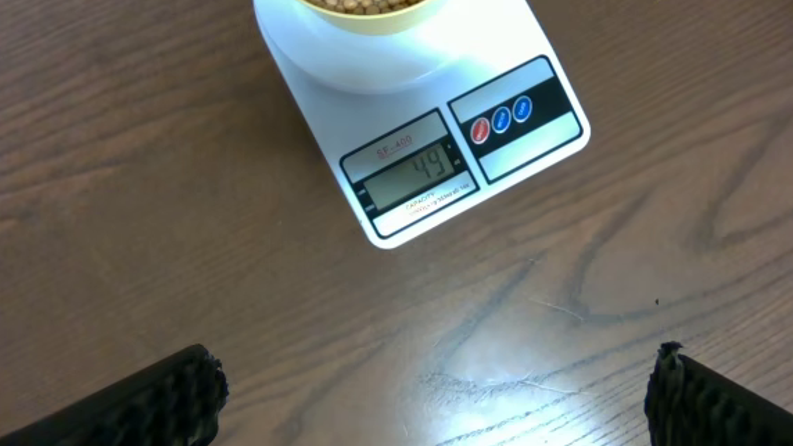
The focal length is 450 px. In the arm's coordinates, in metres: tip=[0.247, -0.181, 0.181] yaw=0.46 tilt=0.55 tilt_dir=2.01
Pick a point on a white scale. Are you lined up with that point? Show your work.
White scale: at (438, 103)
Where the gripper would land: (434, 302)
Offset right in the picture ~ 0.000 m
Offset up in the picture ~ 0.119 m
Picture right, in the arm's axes = (cos(yaw), sin(yaw)) = (cos(0.46), sin(0.46)) = (0.896, 0.444)
Picture up, in the arm's axes = (-sin(yaw), cos(yaw)) = (-0.444, 0.896)
Move = offset right * picture right + offset up * picture up = 0.000 * (0.896, 0.444) + 0.119 * (-0.444, 0.896) = (-0.053, 0.107) m
Goal = tip + move = (0.247, -0.181) + (-0.053, 0.107) = (0.194, -0.074) m
Length of the move = sqrt((-0.053)**2 + 0.107**2) = 0.119 m
Lined up (within 0.02 m)? 0.119 >= 0.02, so no
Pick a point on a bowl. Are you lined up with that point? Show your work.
Bowl: at (386, 24)
Where the gripper would land: (434, 302)
Offset right in the picture ~ -0.026 m
Offset up in the picture ~ 0.143 m
Picture right, in the arm's axes = (cos(yaw), sin(yaw)) = (cos(0.46), sin(0.46)) = (0.896, 0.444)
Picture up, in the arm's axes = (-sin(yaw), cos(yaw)) = (-0.444, 0.896)
Move = offset right * picture right + offset up * picture up = -0.026 * (0.896, 0.444) + 0.143 * (-0.444, 0.896) = (-0.087, 0.117) m
Goal = tip + move = (0.247, -0.181) + (-0.087, 0.117) = (0.160, -0.064) m
Length of the move = sqrt((-0.087)**2 + 0.117**2) = 0.146 m
Lined up (within 0.02 m)? 0.146 >= 0.02, so no
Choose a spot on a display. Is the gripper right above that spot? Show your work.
Display: at (426, 169)
Where the gripper would land: (434, 302)
Offset right in the picture ~ -0.006 m
Offset up in the picture ~ 0.080 m
Picture right, in the arm's axes = (cos(yaw), sin(yaw)) = (cos(0.46), sin(0.46)) = (0.896, 0.444)
Picture up, in the arm's axes = (-sin(yaw), cos(yaw)) = (-0.444, 0.896)
Move = offset right * picture right + offset up * picture up = -0.006 * (0.896, 0.444) + 0.080 * (-0.444, 0.896) = (-0.041, 0.069) m
Goal = tip + move = (0.247, -0.181) + (-0.041, 0.069) = (0.206, -0.112) m
Length of the move = sqrt((-0.041)**2 + 0.069**2) = 0.080 m
Lined up (within 0.02 m)? 0.080 >= 0.02, so no
